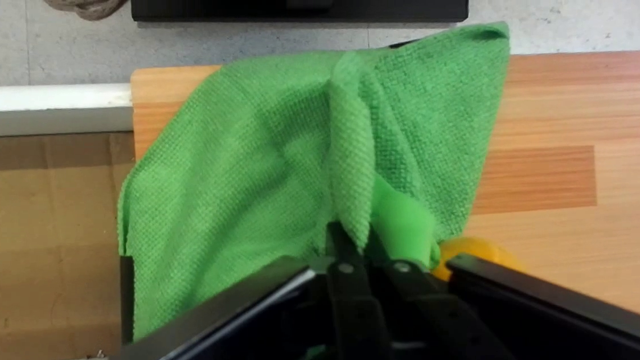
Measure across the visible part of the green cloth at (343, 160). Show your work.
Physical size ≈ 17.7 cm
Edge pixels: (118, 217), (494, 122)
Size in the image = sqrt((494 - 118)^2 + (217 - 122)^2) = 388 px
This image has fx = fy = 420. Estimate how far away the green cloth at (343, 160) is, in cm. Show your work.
Depth = focal length * physical size / size in the image = 420 * 17.7 / 388 = 19.2 cm
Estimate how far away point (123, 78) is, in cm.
75.2
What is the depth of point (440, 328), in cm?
9.4
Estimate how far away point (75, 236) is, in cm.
28.5
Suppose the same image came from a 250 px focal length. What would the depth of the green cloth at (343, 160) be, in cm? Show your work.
Depth = focal length * physical size / size in the image = 250 * 17.7 / 388 = 11.4 cm
